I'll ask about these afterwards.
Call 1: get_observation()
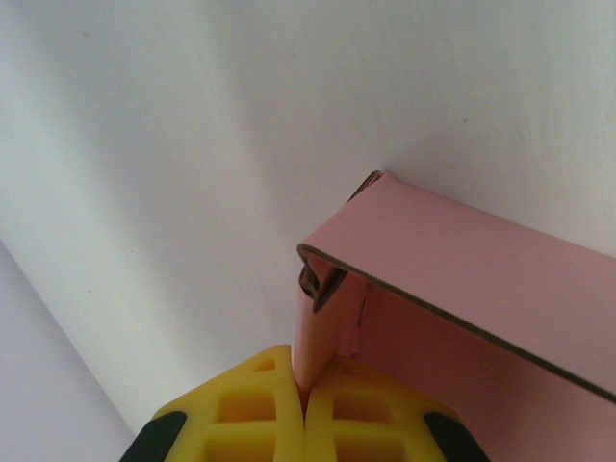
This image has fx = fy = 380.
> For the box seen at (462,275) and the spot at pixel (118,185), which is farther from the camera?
The spot at pixel (118,185)
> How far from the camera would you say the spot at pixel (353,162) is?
9.2 cm
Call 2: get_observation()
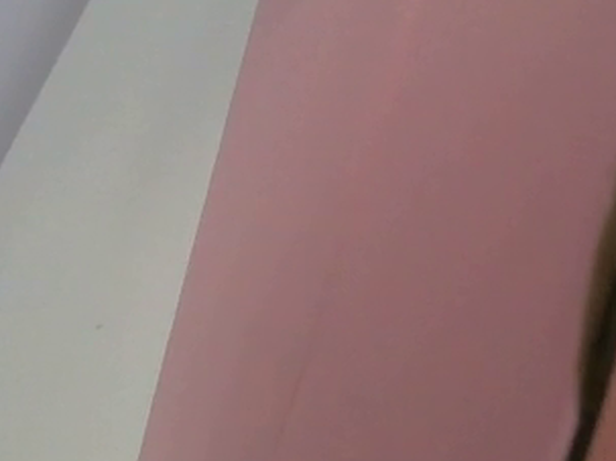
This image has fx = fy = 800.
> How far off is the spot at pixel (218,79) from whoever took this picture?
42.5 cm
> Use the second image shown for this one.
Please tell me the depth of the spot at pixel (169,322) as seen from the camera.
36.5 cm
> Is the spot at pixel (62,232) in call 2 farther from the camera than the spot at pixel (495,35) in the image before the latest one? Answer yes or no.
Yes
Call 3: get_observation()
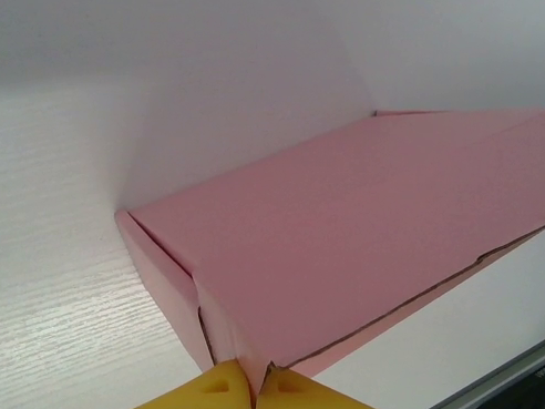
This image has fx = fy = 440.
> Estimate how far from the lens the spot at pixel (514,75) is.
31.6 cm
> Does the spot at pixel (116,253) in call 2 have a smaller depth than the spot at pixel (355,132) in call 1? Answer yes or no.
No
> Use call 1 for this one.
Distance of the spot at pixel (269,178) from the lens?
11.1 cm
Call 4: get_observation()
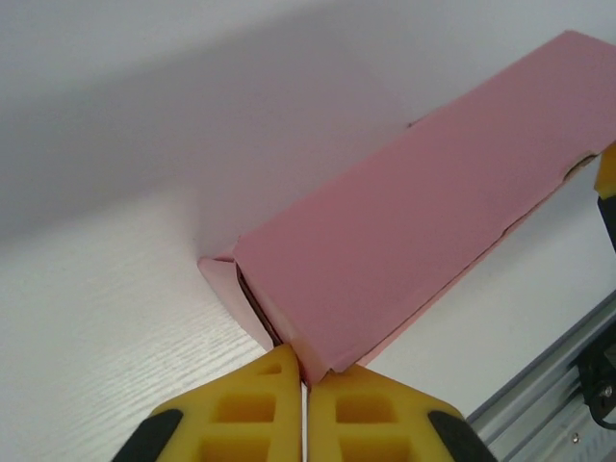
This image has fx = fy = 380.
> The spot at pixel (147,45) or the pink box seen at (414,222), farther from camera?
The spot at pixel (147,45)
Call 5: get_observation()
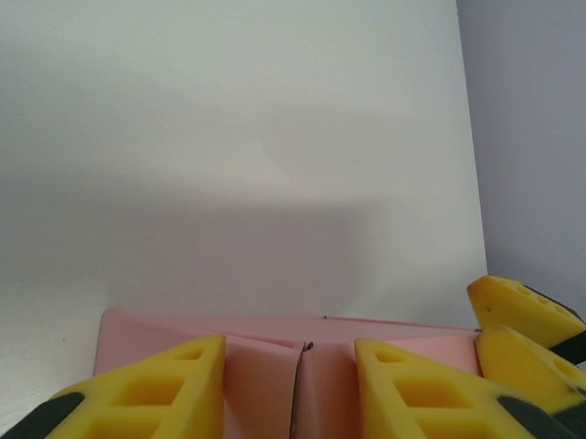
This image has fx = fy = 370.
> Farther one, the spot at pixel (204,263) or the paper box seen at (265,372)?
The spot at pixel (204,263)
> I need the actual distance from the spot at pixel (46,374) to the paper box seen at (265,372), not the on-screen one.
9.1 cm
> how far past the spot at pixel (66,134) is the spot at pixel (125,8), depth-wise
2.1 cm
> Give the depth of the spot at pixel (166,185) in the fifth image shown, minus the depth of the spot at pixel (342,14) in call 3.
-6.0 cm
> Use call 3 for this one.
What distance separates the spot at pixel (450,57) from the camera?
27.9 cm
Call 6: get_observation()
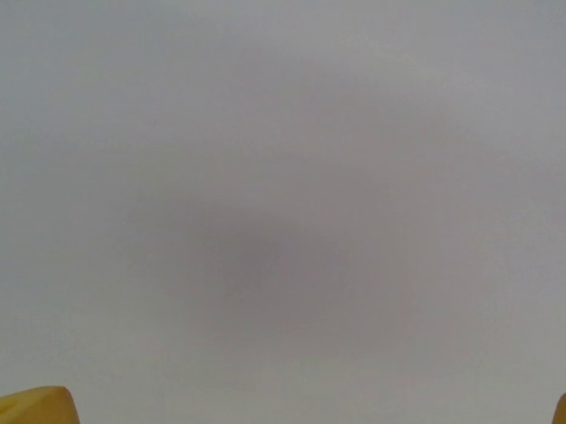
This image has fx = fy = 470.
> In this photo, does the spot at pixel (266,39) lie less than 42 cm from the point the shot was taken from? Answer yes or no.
Yes
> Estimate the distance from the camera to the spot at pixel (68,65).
28.6 cm
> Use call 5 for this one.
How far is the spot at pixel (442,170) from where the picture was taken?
45.2 cm
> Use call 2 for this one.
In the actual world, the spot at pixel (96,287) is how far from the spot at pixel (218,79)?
12.1 cm
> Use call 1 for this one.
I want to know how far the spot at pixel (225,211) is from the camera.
13.0 cm
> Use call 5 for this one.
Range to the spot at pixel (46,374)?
12.5 cm
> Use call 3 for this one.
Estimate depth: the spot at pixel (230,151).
21.2 cm
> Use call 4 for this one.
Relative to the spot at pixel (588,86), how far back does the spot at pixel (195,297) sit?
6.6 cm
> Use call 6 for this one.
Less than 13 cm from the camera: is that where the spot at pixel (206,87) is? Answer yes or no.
No
